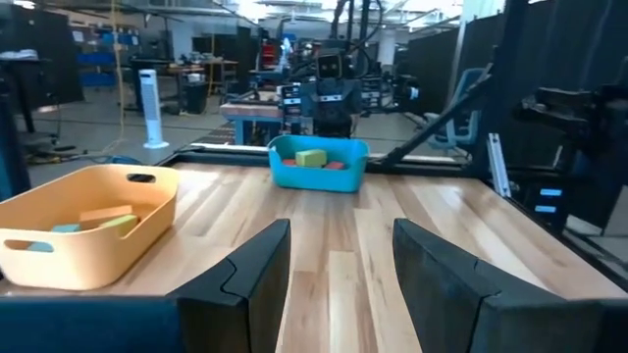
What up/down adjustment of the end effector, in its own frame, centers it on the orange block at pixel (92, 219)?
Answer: 5.5 in down
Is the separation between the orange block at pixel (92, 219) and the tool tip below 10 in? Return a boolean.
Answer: false
